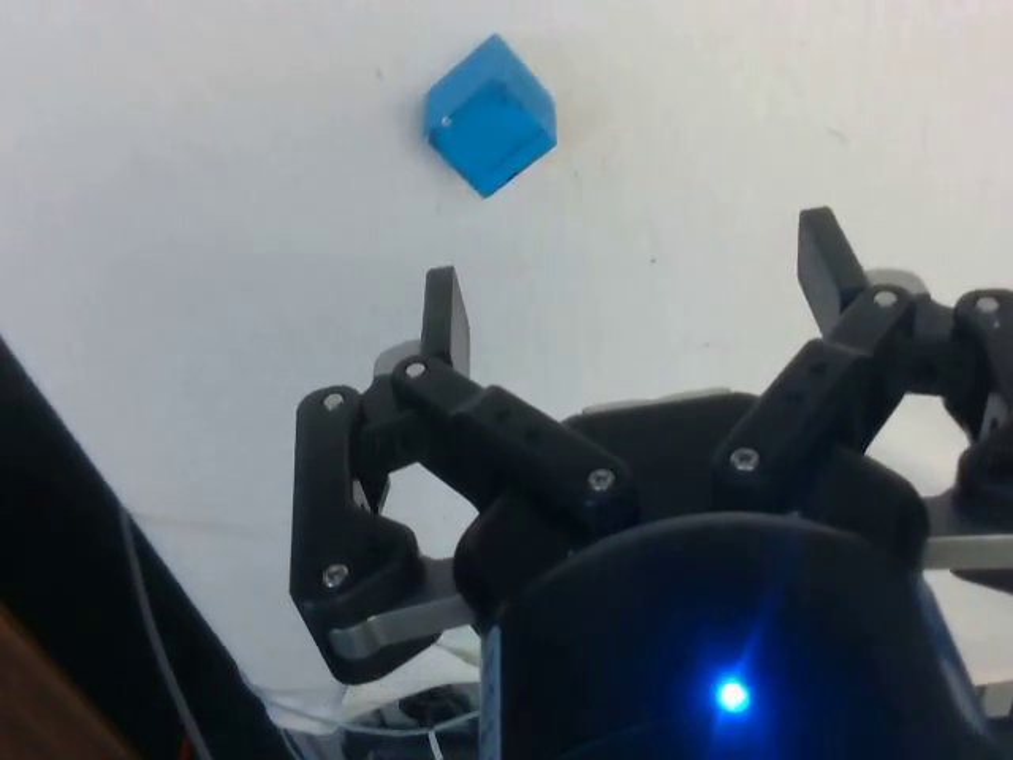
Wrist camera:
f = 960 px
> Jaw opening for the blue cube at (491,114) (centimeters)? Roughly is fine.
It measures about 7 cm.
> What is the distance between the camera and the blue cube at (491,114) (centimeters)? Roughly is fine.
It's roughly 48 cm from the lens.
